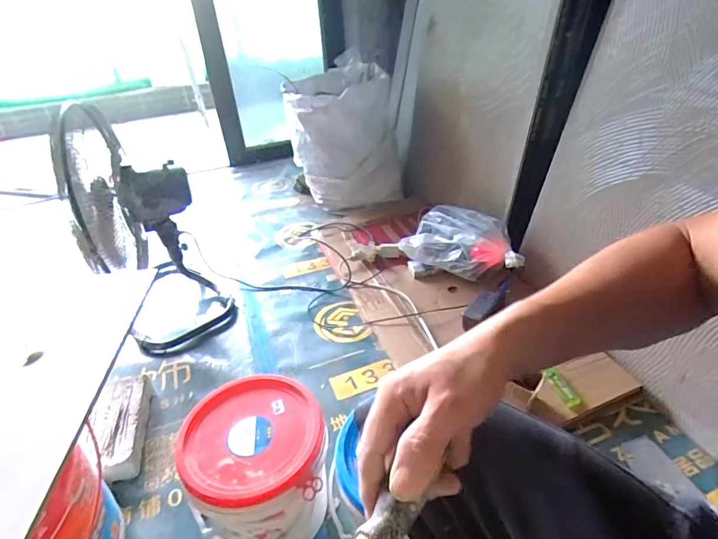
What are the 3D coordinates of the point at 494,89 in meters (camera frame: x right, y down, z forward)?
(0.354, -0.469, 1.149)

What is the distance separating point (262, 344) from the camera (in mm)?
1052

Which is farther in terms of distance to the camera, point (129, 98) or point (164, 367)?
point (129, 98)

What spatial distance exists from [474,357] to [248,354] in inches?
31.58

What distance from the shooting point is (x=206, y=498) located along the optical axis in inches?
22.16

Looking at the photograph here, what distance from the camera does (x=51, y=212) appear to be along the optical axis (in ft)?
4.87

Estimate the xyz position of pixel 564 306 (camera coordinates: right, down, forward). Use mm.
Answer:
(159, 29, 341)

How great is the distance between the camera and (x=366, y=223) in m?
1.50

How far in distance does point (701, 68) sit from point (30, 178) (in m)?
2.16

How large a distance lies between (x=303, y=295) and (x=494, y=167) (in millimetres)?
774

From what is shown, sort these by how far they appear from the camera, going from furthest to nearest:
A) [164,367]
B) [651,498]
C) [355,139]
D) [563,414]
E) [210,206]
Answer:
[210,206] → [355,139] → [164,367] → [563,414] → [651,498]

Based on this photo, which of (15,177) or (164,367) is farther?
(15,177)

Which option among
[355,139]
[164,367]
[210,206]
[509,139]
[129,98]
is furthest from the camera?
[129,98]

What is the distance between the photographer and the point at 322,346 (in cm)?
106.3

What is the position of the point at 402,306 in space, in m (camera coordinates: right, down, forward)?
(0.110, 0.094, 1.101)

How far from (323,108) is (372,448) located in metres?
1.19

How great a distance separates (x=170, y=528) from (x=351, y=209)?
3.614ft

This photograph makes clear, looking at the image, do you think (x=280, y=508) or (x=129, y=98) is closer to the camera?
(x=280, y=508)

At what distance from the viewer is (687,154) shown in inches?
31.50

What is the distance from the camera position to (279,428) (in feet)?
2.12

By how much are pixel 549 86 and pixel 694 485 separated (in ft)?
2.89

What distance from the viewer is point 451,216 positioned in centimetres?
119.0

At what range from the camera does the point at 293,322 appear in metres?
1.13
